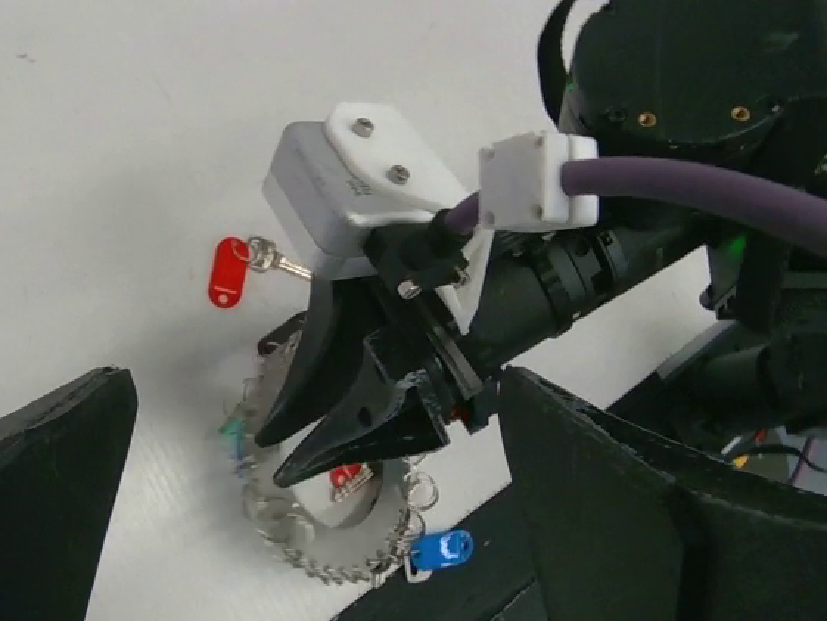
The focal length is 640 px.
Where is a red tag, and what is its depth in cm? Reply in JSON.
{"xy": [230, 266], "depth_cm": 42.5}
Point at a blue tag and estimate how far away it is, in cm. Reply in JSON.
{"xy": [442, 549], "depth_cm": 40.6}
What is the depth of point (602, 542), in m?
0.09
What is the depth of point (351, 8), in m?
0.53
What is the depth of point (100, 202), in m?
0.42
